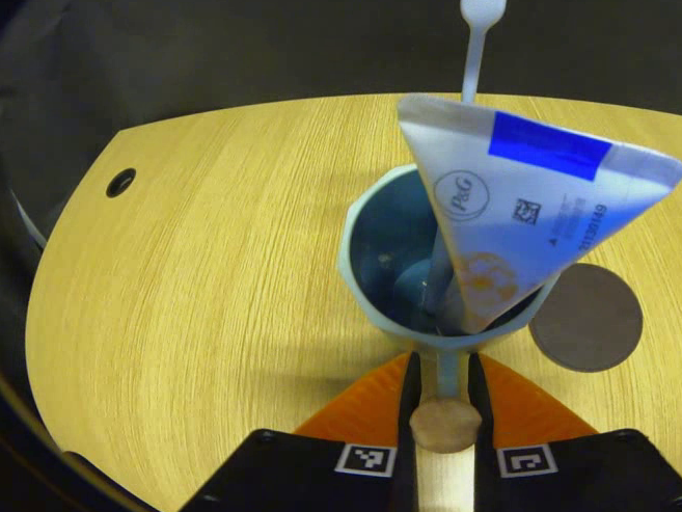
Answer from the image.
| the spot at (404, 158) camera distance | 12.7 in |
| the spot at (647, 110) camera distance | 10.9 in |
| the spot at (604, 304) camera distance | 7.7 in |
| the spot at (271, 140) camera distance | 15.2 in |
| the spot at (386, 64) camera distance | 13.0 in |
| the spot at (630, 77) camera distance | 9.4 in |
